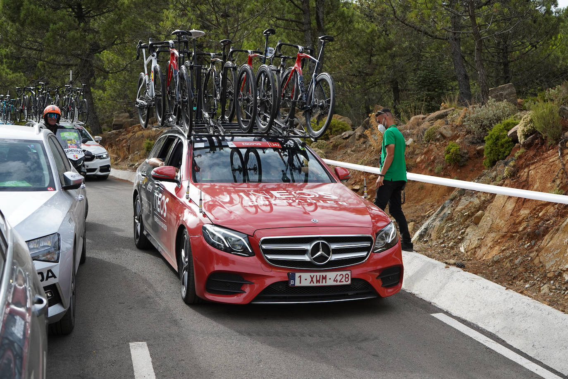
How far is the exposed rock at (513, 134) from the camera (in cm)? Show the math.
Edges: (516, 125), (515, 143)
True span ≈ 28.6 cm
Span in pixels = √((516 − 515)² + (143 − 125)²) = 18 px
Focal length ≈ 610 px
Depth = focal length × true span / span in pixels = 610 × 28.6 / 18 = 969.2 cm
